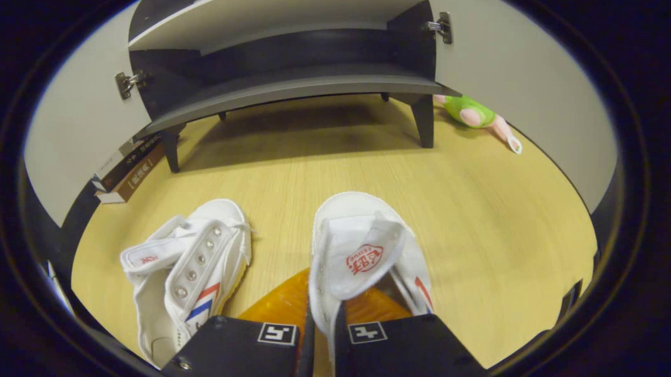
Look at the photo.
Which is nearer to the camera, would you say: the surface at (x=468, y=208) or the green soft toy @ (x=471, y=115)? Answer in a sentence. The nearer to the camera, of the surface at (x=468, y=208) and the green soft toy @ (x=471, y=115), is the surface at (x=468, y=208).
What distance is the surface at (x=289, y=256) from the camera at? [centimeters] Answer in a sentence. The range from the camera to the surface at (x=289, y=256) is 17.5 cm.
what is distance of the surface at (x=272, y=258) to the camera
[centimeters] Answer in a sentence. The surface at (x=272, y=258) appears at a camera distance of 17.4 cm.
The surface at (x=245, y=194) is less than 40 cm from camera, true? yes
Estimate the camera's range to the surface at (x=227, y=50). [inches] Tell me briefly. The surface at (x=227, y=50) is at a depth of 12.9 in.
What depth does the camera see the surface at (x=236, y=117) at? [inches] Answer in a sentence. From the viewpoint of this photo, the surface at (x=236, y=117) is 18.1 in away.
